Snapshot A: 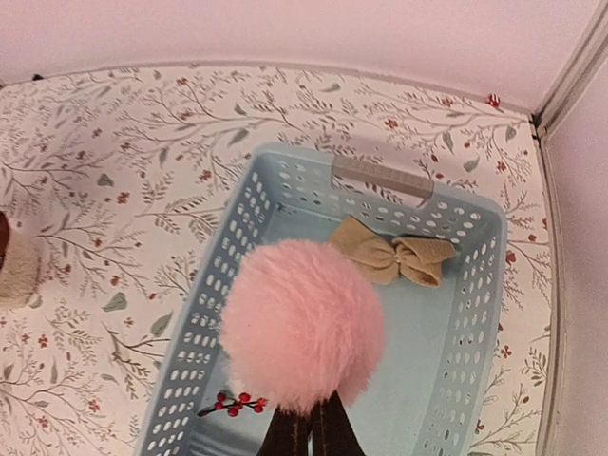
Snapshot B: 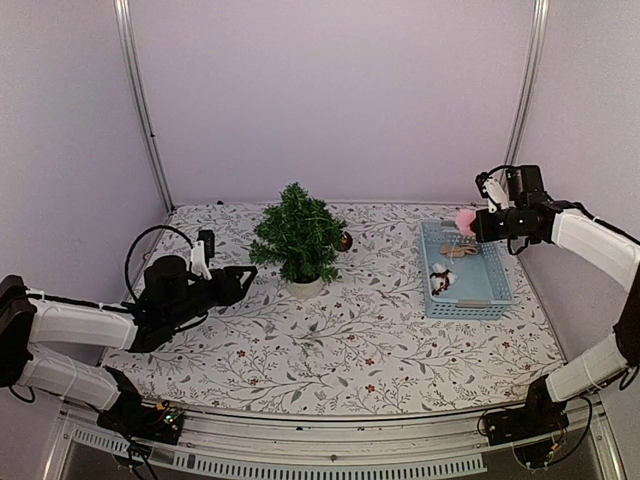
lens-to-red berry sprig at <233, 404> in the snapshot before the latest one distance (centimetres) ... 24.5
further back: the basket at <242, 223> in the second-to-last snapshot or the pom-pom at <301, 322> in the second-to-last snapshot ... basket
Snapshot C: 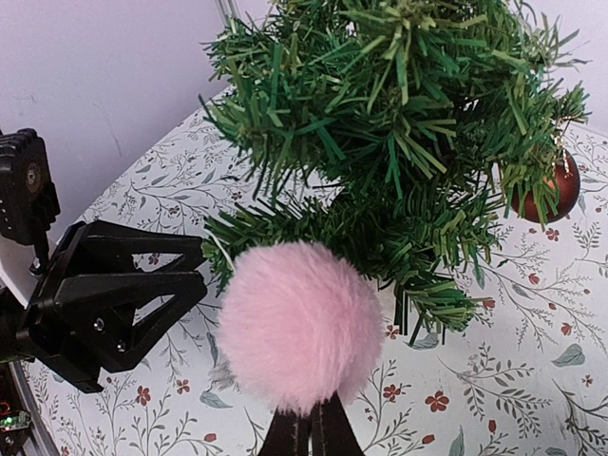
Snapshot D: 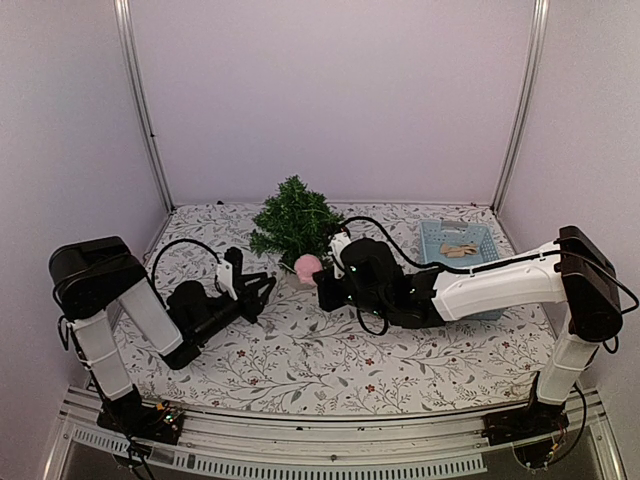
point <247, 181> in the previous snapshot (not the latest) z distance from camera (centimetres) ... 40.1
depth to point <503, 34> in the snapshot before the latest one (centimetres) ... 8.3
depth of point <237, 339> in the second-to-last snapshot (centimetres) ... 8.0
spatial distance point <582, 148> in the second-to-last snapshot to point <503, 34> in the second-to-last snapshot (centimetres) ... 38.3
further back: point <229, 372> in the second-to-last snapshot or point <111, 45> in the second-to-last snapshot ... point <111, 45> in the second-to-last snapshot
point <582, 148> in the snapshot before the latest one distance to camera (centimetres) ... 31.5
